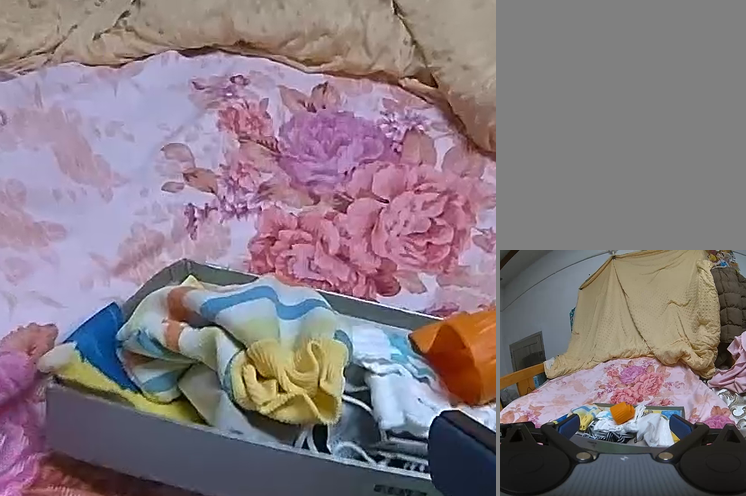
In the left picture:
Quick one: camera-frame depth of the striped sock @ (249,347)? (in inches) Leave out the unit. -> 12.9
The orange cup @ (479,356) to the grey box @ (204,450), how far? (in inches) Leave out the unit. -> 5.6
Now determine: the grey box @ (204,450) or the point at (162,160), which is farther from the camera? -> point at (162,160)
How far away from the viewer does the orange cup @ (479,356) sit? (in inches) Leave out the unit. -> 12.5
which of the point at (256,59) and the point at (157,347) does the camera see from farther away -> point at (256,59)
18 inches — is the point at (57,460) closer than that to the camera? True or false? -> True
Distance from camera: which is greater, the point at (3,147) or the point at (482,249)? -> point at (482,249)
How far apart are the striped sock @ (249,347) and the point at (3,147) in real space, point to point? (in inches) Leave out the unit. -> 12.2
